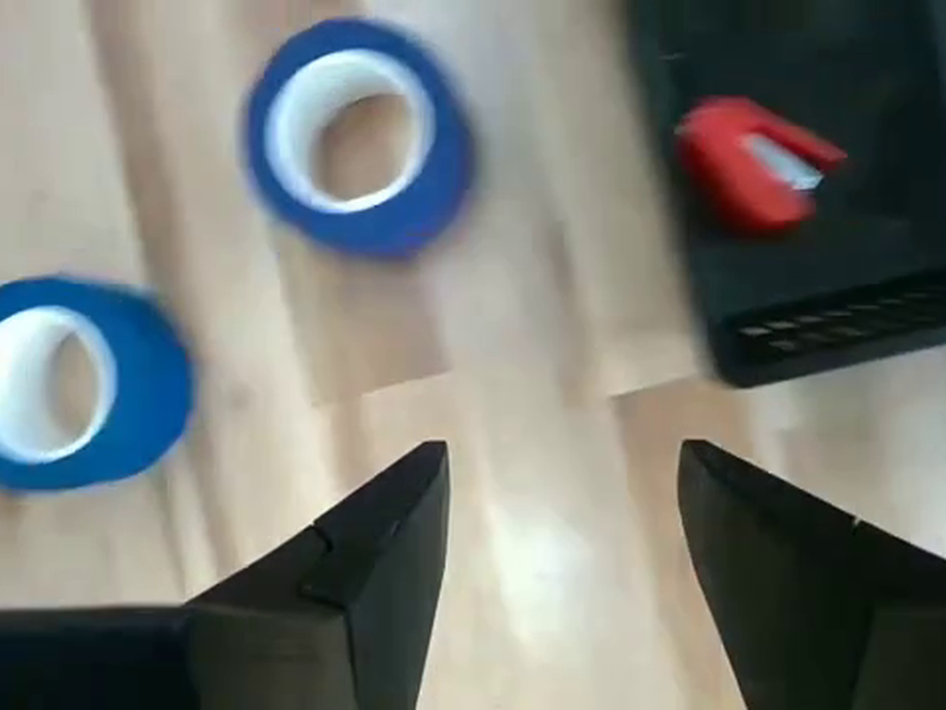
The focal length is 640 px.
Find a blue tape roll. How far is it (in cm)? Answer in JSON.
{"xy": [34, 312], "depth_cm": 17.8}
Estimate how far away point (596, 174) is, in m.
0.18
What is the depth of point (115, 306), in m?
0.18
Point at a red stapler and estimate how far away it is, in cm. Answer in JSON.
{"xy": [757, 158], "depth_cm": 15.9}
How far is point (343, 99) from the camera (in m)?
0.19
